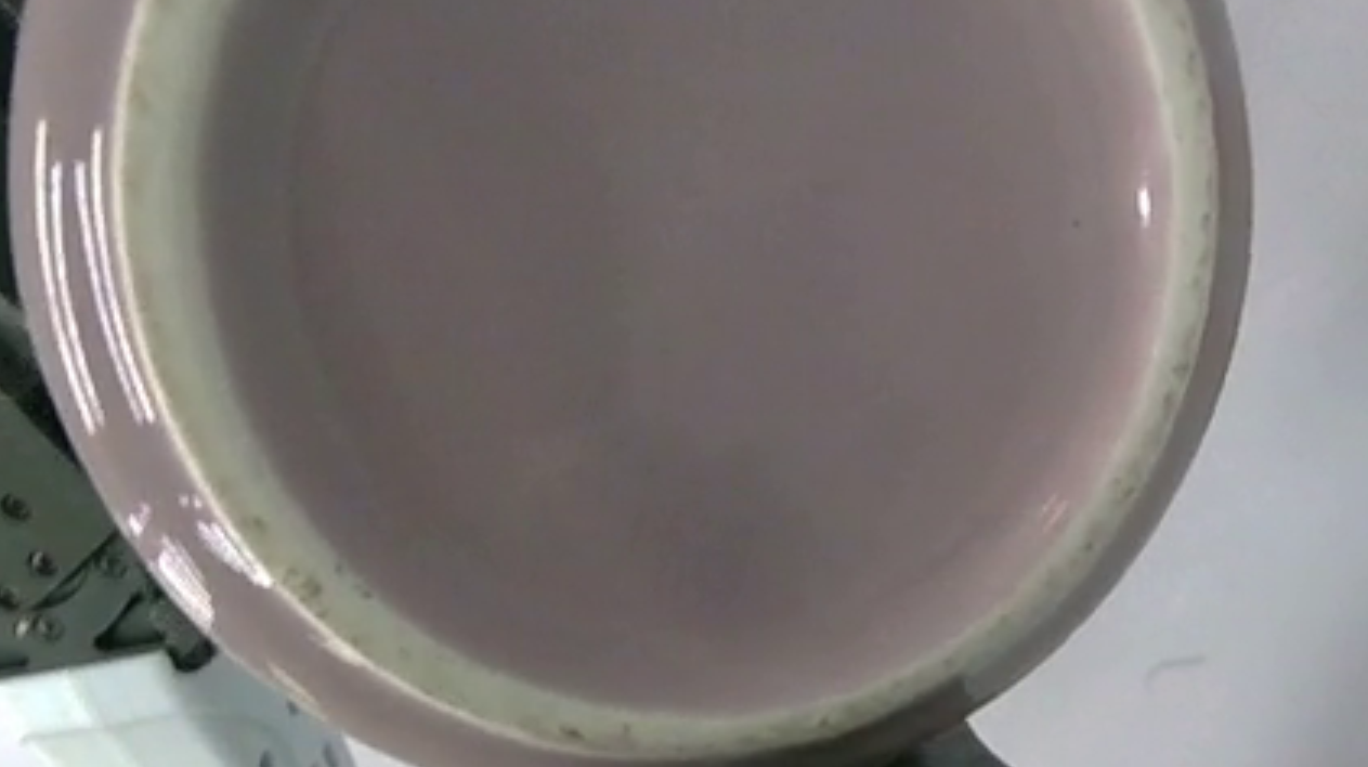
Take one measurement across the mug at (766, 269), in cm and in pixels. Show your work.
Real span ≈ 8.9 cm
Edge pixels: (21, 269), (1242, 269)
Apparent span = 1242 - 21 = 1221 px
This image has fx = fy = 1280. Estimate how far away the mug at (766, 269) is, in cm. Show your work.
Distance = focal length · real span / apparent span = 1280 · 8.9 / 1221 = 9.3 cm
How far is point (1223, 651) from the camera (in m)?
0.71
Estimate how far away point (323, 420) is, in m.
0.09
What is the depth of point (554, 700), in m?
0.09
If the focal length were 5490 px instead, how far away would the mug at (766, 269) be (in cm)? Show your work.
Distance = focal length · real span / apparent span = 5490 · 8.9 / 1221 = 40.0 cm
